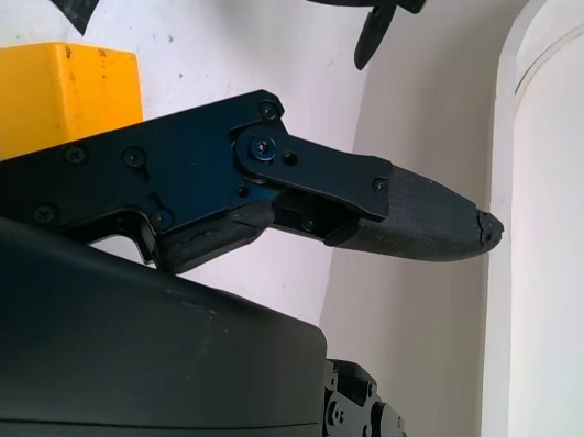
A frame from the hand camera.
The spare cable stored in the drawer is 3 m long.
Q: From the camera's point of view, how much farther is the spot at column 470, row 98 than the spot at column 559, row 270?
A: 6.9 inches
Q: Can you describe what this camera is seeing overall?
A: Black mechanical parts with screws and a textured, tapering finger reach across the view from the left, above a large smooth dark casing. Behind them are pale, whitish surfaces, with a bright yellow-orange object at the left edge. More dark parts peek in at the top and bottom.
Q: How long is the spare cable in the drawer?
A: 3 m
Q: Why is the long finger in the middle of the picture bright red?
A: It isn't red; it's black.
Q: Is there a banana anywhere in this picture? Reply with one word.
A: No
